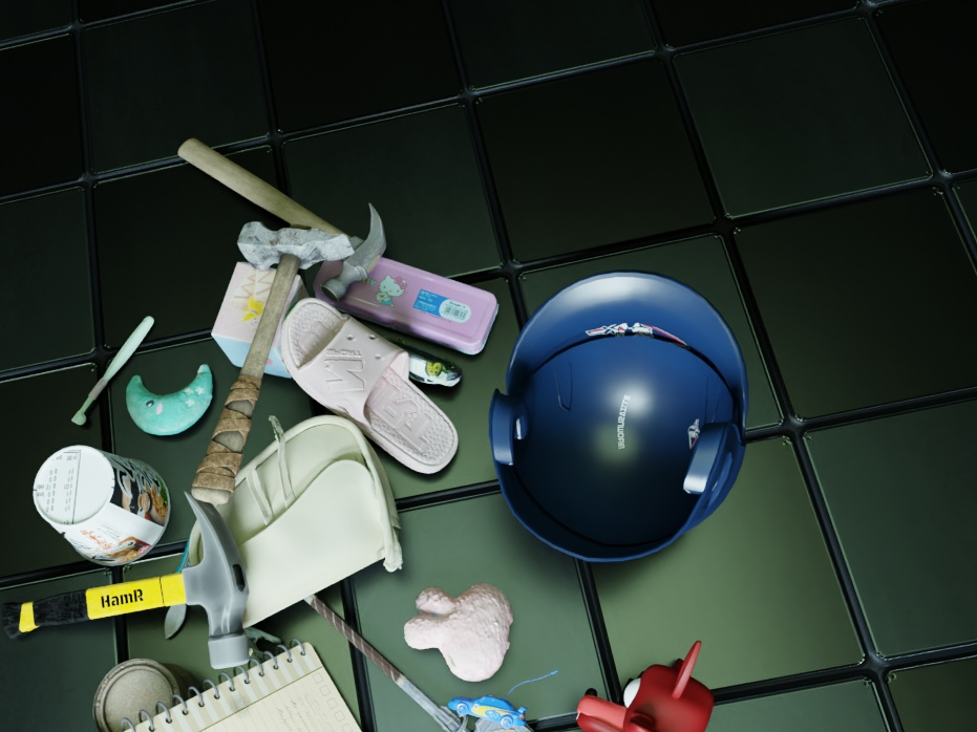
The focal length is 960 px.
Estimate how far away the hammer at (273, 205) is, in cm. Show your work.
Edges: (186, 139), (347, 290)
Actual span parallel to the image plane ≈ 26.8 cm
Apparent span = sqrt((347 - 186)^2 + (290 - 139)^2) = 221 px
Depth = focal length * actual span / apparent span = 960 * 26.8 / 221 = 116.4 cm
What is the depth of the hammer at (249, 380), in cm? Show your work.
Edges: (326, 231), (192, 497)
Actual span parallel to the image plane ≈ 30.4 cm
Apparent span = sqrt((326 - 192)^2 + (497 - 231)^2) = 298 px
Depth = focal length * actual span / apparent span = 960 * 30.4 / 298 = 97.9 cm
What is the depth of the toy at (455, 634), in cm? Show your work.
Edges: (403, 631), (510, 631)
Actual span parallel to the image plane ≈ 10.8 cm
Apparent span = 510 - 403 = 107 px
Depth = focal length * actual span / apparent span = 960 * 10.8 / 107 = 96.9 cm
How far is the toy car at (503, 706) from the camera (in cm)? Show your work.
Edges: (447, 704), (557, 673)
Actual span parallel to the image plane ≈ 10.8 cm
Apparent span = sqrt((557 - 447)^2 + (704 - 673)^2) = 114 px
Depth = focal length * actual span / apparent span = 960 * 10.8 / 114 = 90.9 cm
